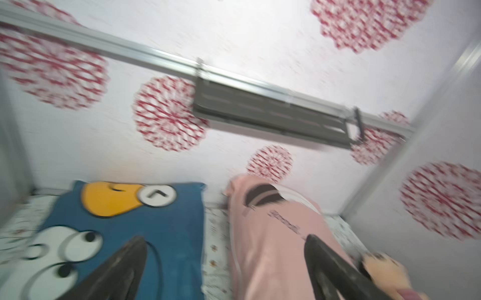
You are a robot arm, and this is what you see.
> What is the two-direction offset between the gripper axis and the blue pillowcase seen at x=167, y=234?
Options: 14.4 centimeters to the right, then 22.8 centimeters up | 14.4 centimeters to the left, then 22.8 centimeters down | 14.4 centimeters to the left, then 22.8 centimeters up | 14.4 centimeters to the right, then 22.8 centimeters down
14.4 centimeters to the left, then 22.8 centimeters down
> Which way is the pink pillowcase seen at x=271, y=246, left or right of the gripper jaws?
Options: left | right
right
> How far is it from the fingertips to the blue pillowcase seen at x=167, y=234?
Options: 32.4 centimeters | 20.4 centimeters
32.4 centimeters
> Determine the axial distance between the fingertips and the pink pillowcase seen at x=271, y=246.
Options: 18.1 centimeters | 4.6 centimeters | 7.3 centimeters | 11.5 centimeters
18.1 centimeters
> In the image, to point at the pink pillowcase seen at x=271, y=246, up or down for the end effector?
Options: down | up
down
